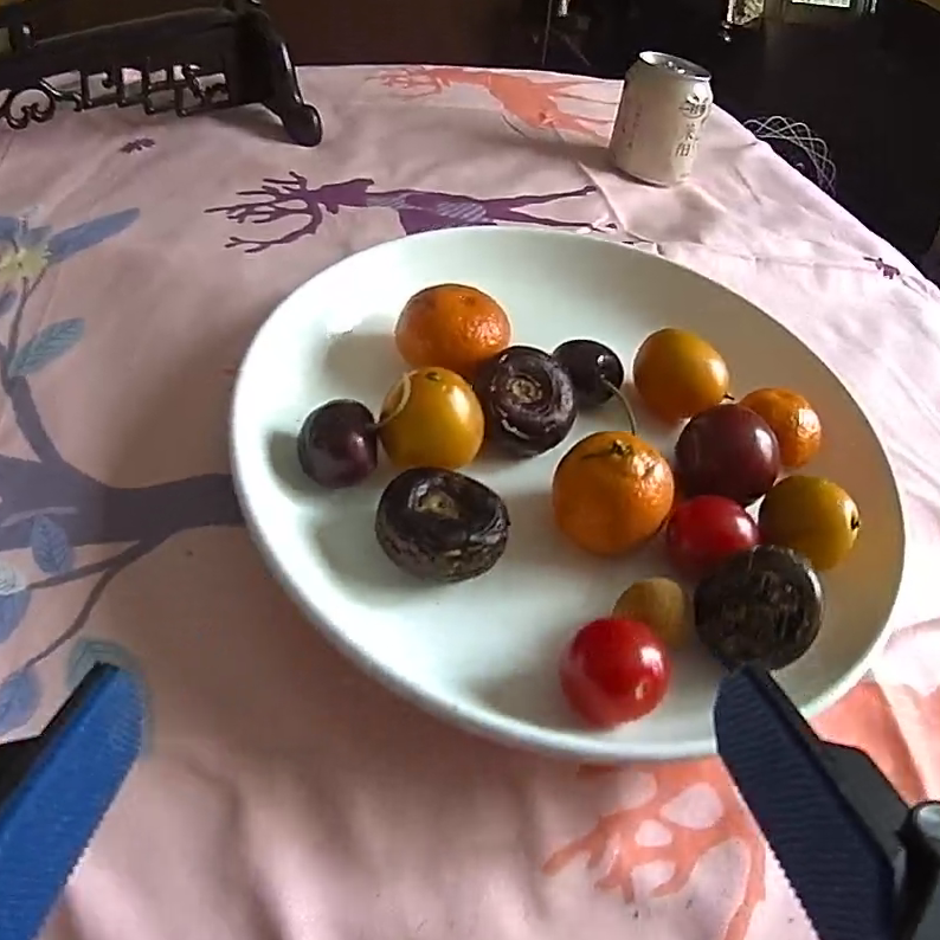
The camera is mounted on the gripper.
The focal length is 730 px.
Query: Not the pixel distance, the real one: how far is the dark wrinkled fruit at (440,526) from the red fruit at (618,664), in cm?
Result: roughly 6.9 cm
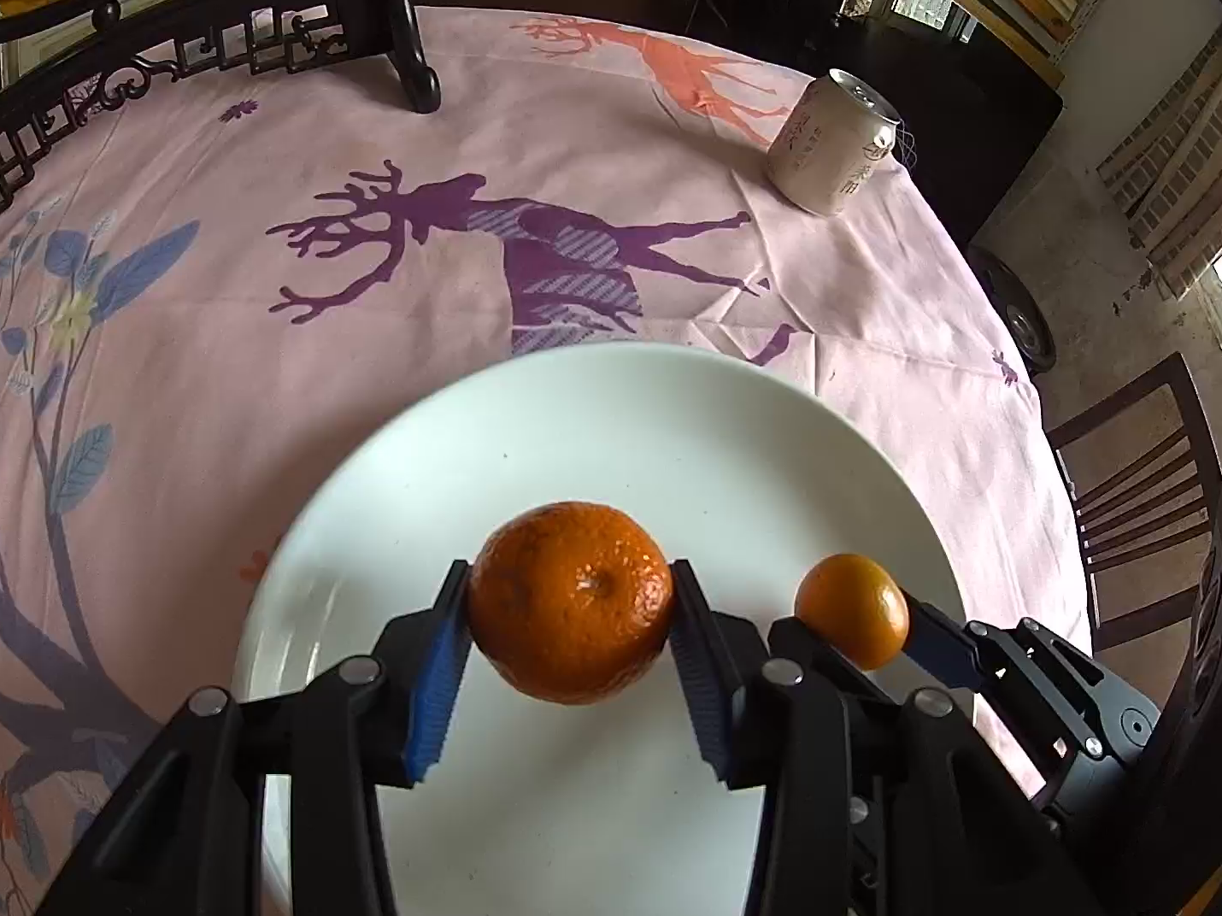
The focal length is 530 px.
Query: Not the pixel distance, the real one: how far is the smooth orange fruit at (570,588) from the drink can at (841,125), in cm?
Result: roughly 30.0 cm
